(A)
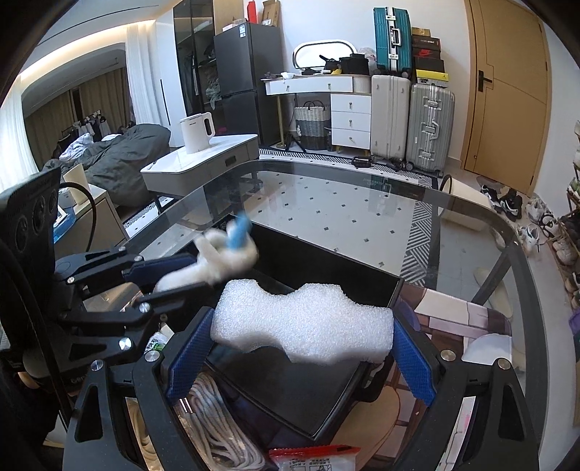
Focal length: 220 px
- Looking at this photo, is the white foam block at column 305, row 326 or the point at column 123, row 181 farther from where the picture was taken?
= point at column 123, row 181
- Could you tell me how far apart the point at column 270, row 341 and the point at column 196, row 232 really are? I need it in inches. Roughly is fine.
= 12
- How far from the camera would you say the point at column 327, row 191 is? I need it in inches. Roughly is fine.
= 17
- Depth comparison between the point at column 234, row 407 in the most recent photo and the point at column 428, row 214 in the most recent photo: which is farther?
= point at column 428, row 214 in the most recent photo
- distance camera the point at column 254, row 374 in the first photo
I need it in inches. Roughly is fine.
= 7
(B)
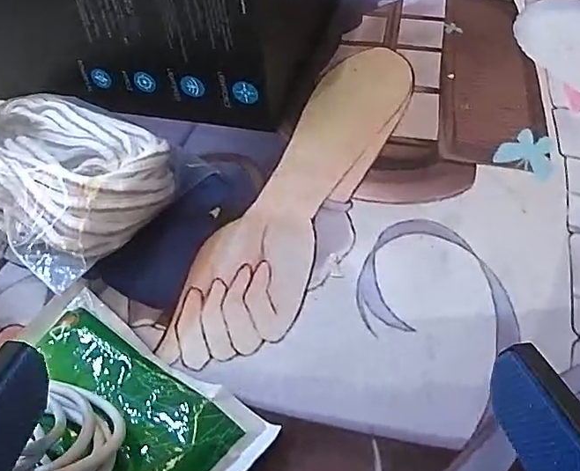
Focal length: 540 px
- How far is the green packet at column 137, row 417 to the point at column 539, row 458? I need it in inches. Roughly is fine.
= 4
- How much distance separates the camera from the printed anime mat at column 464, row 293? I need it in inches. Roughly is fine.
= 6
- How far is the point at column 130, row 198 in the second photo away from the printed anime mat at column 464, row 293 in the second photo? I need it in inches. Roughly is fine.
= 4
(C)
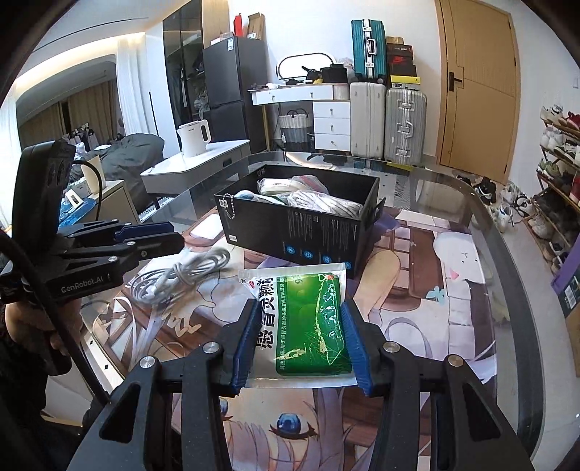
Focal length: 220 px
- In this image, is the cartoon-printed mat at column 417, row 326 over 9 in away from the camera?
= no
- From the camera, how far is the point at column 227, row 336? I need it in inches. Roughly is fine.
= 3
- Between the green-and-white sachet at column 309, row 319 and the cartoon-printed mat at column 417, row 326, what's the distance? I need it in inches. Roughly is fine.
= 5
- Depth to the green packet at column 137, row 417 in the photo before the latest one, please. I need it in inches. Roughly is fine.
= 5
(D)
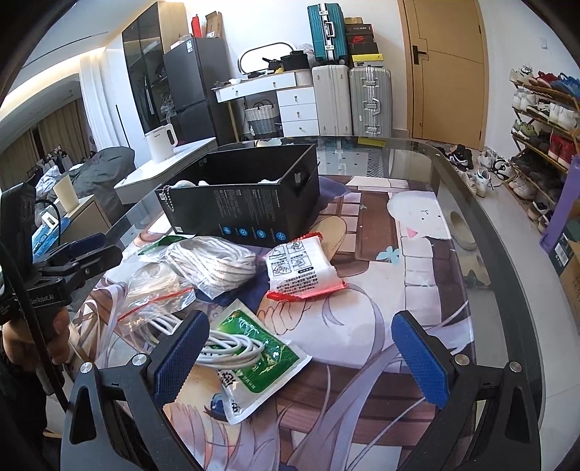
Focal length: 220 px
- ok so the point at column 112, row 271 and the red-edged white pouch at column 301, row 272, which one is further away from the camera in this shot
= point at column 112, row 271
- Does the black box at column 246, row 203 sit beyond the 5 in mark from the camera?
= yes
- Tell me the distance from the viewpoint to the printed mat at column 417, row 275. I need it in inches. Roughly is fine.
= 7
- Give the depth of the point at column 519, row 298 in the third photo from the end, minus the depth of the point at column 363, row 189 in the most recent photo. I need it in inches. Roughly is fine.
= -6
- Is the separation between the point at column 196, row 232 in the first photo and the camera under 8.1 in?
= no
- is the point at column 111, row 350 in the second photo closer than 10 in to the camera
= yes
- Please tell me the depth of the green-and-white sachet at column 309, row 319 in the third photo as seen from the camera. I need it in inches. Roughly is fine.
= 4
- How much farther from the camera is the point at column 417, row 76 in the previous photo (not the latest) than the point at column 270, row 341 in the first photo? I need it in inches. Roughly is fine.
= 45
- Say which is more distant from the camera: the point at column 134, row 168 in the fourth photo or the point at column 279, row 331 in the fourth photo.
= point at column 134, row 168 in the fourth photo
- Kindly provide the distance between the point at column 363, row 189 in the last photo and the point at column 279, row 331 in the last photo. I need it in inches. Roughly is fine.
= 9
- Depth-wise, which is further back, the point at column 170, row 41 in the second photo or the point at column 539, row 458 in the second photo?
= point at column 170, row 41 in the second photo
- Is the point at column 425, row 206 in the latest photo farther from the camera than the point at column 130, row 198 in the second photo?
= yes
